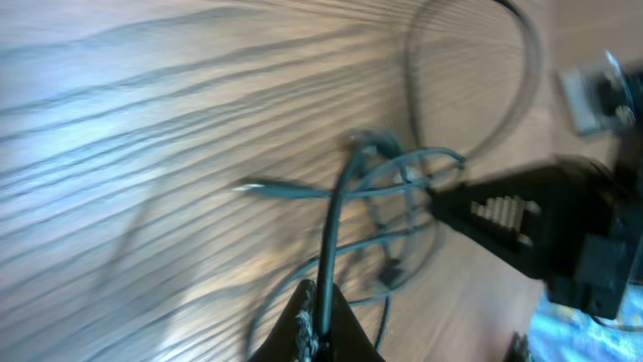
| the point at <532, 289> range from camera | 66.9 centimeters. |
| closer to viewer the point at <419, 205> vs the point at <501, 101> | The point at <419, 205>. |
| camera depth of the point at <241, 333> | 16.0 centimeters. |
